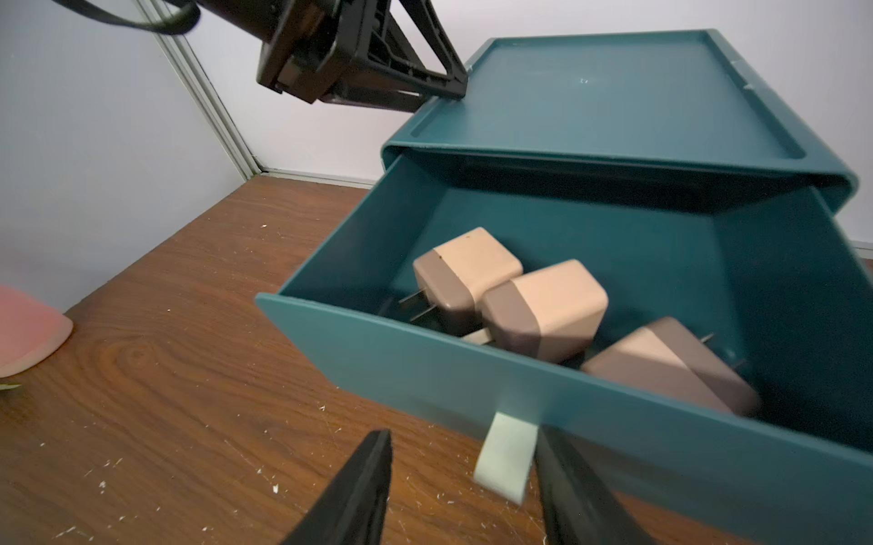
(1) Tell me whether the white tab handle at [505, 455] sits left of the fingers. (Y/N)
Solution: N
